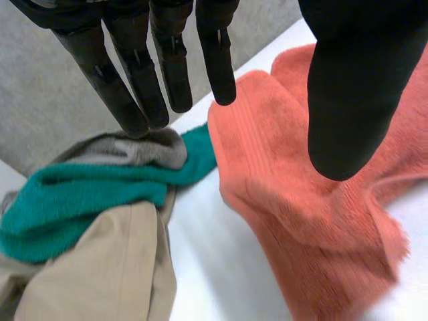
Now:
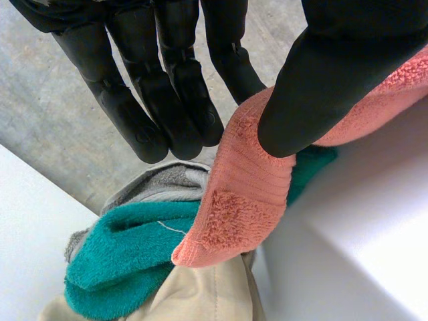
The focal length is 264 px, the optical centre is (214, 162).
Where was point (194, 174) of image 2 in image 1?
[121, 144]
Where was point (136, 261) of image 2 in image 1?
[63, 210]
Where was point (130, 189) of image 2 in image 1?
[66, 156]
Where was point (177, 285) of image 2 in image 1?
[98, 228]
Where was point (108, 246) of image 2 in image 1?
[39, 196]
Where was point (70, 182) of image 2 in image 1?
[7, 152]
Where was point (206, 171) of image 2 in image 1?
[132, 142]
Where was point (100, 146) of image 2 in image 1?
[41, 118]
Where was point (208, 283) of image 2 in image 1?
[123, 227]
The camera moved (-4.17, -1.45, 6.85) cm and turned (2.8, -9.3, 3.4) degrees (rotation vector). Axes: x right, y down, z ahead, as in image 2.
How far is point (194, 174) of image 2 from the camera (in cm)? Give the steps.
Same point in image 1: (121, 144)
Lens distortion: small
With the camera's turn undone = (121, 144) rotated by (-2.8, 9.3, -3.4) degrees = (167, 161)
Shift in x = 167 - 194 = -27 px
Pixels from centre = 167 - 214 = -47 px
Depth = (focal length × move right - pixels from centre × move ahead) / shift = (264 × (-4.17) - (-47) × 6.85) / (-27) = (-1100.88 - (-321.95)) / (-27) = -778.93 / (-27) = 28.8 cm
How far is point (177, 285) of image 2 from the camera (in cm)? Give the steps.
Same point in image 1: (98, 228)
Lens distortion: small
With the camera's turn undone = (98, 228) rotated by (-2.8, 9.3, -3.4) degrees = (149, 243)
Shift in y = 243 - 285 = -42 px
Pixels from centre = 243 - 162 = 81 px
Depth = (focal length × move down - pixels from centre × move ahead) / shift = (264 × (-1.45) - 81 × 6.85) / (-42) = (-382.8 - 554.85) / (-42) = -937.65 / (-42) = 22.3 cm
